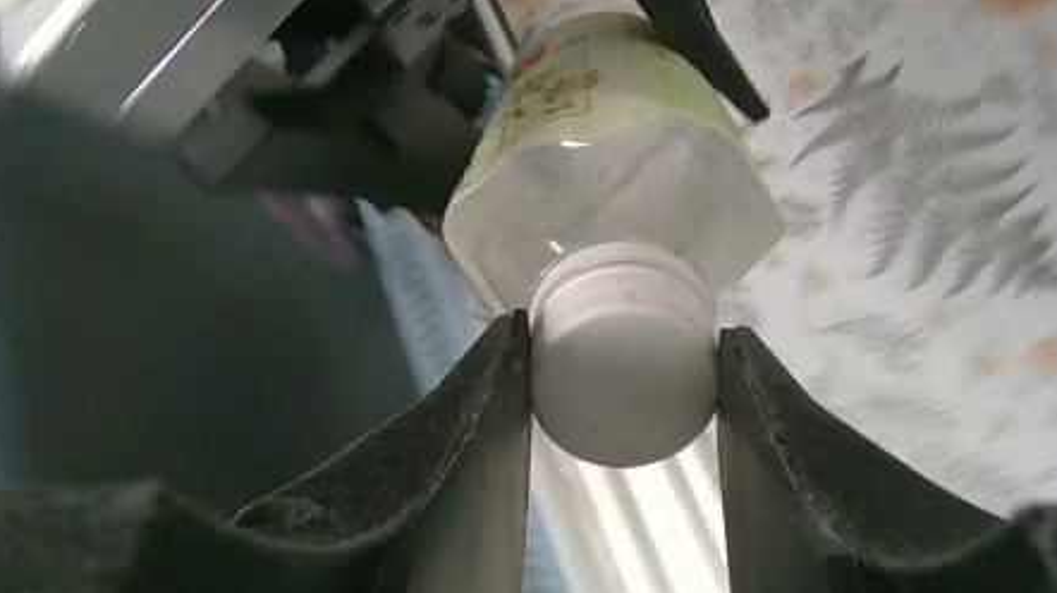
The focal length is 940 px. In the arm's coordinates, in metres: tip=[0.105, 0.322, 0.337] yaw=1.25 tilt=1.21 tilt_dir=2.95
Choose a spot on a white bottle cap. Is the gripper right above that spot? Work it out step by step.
White bottle cap: pixel (622, 359)
Going straight down, the gripper lands at: (629, 339)
Error right in the image: about 0.003 m
Error up in the image: about -0.006 m
Image right, in the arm's axes = (cos(yaw), sin(yaw)) = (cos(1.25), sin(1.25)) = (0.315, 0.949)
Image up, in the arm's axes = (-sin(yaw), cos(yaw)) = (-0.949, 0.315)
Move = error right * image right + error up * image up = 0.003 * (0.315, 0.949) + (-0.006) * (-0.949, 0.315) = (0.007, 0.001) m
Goal = tip + move = (0.105, 0.322) + (0.007, 0.001) = (0.112, 0.323) m
Length of the move = sqrt(0.007^2 + 0.001^2) = 0.007 m
Lined up (within 0.02 m)? 0.007 < 0.02, so yes
